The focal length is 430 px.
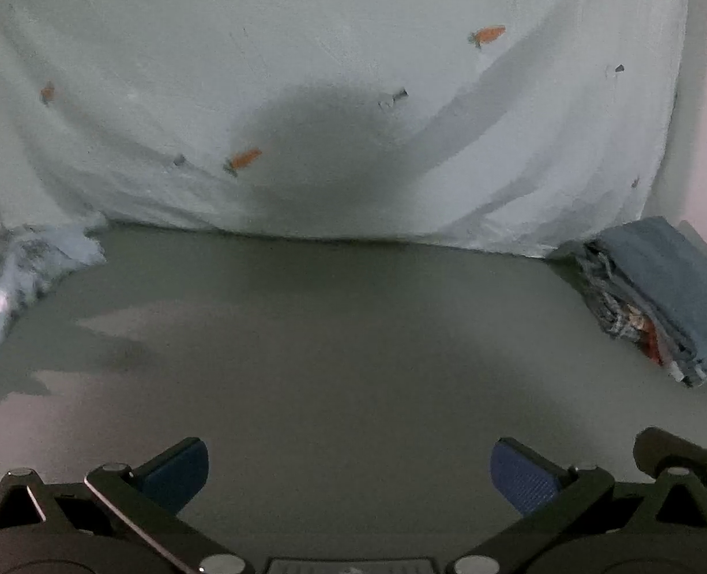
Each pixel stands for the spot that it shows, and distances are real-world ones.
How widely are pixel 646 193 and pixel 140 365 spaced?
107.7 centimetres

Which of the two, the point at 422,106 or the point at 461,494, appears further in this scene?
the point at 422,106

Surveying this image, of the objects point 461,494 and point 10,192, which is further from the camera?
point 10,192

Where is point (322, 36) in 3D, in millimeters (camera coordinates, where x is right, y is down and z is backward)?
(-52, -431, -649)

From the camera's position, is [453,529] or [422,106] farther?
[422,106]

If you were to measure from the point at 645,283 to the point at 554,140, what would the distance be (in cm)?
32.1

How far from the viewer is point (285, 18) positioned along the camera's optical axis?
635 millimetres

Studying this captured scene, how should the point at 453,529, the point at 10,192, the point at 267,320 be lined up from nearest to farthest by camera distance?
the point at 453,529, the point at 267,320, the point at 10,192

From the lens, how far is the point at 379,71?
67.5cm

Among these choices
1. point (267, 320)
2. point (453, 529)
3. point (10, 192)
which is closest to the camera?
point (453, 529)

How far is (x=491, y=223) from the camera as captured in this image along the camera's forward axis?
0.83m

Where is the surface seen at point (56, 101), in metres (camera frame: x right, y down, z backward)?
(-0.600, -0.401, -0.674)

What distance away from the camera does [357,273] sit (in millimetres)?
712

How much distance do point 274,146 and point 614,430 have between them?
691 mm

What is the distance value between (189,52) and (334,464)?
0.70m

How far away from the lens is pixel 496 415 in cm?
47.4

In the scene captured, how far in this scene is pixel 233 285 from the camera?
646 mm

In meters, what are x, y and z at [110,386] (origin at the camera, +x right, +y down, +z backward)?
(-0.284, 0.110, -0.439)

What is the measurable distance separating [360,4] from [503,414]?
0.67m

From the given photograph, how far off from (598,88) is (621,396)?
23.35 inches

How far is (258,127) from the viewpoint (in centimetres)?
71.2

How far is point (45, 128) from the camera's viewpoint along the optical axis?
2.294 feet

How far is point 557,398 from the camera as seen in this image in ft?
1.67
